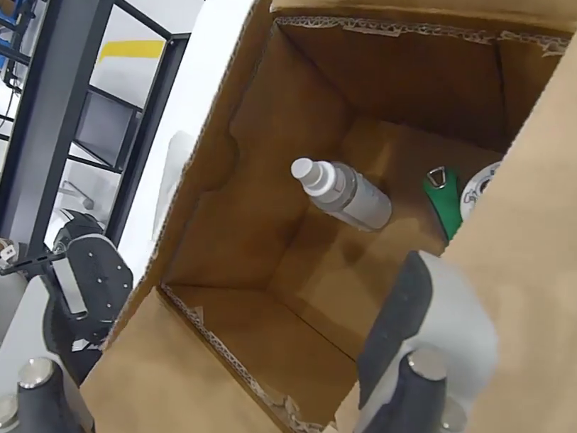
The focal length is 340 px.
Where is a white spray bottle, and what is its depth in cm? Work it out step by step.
Position in the image: (343, 196)
Opposite edges: (325, 212), (356, 171)
Size in pixels = sqrt((356 - 325)^2 + (212 - 171)^2) = 51 px
True size: about 4.0 cm
Depth = focal length * true size / size in pixels = 340 * 4.0 / 51 = 26.7 cm
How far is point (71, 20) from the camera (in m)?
0.68
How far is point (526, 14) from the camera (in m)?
0.14
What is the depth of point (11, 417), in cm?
7.3
